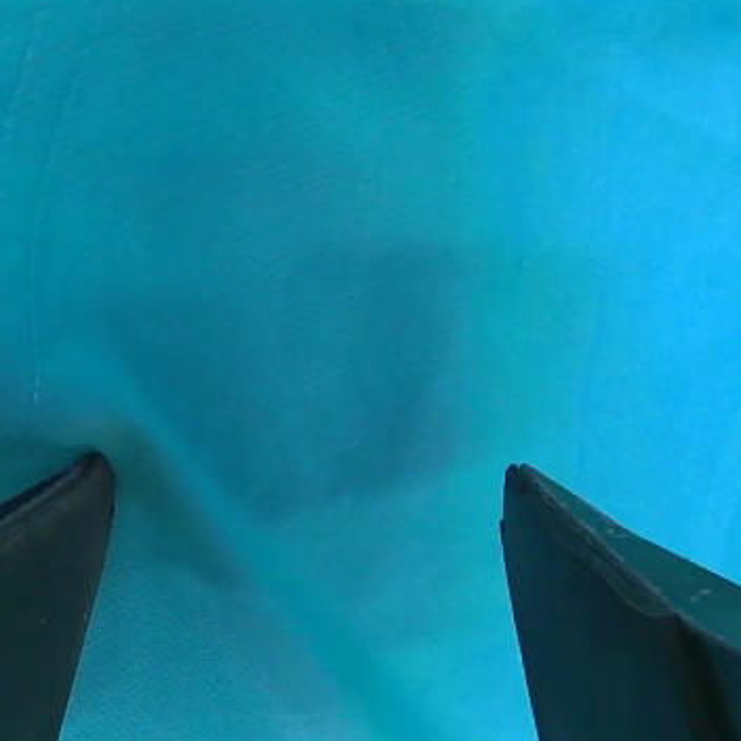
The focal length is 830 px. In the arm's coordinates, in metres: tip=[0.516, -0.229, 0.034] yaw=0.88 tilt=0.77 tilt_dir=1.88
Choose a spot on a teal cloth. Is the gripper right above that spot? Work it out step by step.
Teal cloth: pixel (363, 188)
Spot straight below the gripper: (267, 453)
Offset right in the image ≈ 0.020 m
Offset up in the image ≈ 0.051 m
Image right, in the arm's axes = (cos(yaw), sin(yaw)) = (cos(0.88), sin(0.88)) = (0.637, 0.771)
Image up, in the arm's axes = (-sin(yaw), cos(yaw)) = (-0.771, 0.637)
Move = offset right · image right + offset up · image up = 0.020 · (0.637, 0.771) + 0.051 · (-0.771, 0.637) = (-0.027, 0.048) m
New position = tip + move = (0.516, -0.229) + (-0.027, 0.048) = (0.489, -0.181) m
Length of the move = √((-0.027)² + 0.048²) = 0.055 m
Lined up (within 0.02 m)? 0.055 ≥ 0.02, so no
